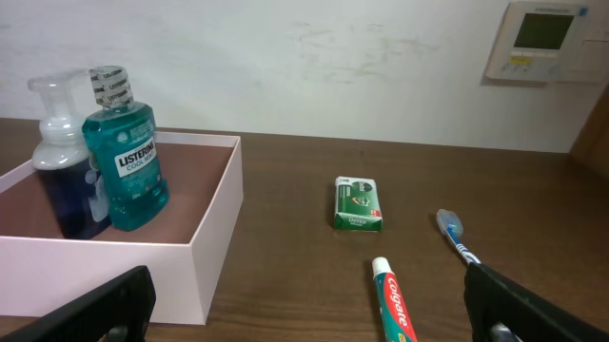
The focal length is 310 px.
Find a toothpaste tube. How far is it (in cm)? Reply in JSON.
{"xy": [394, 313], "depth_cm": 25.8}
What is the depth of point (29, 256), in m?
0.212
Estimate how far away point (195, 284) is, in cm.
23.3
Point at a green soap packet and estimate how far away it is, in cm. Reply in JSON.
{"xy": [358, 217], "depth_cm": 36.5}
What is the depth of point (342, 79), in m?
0.576
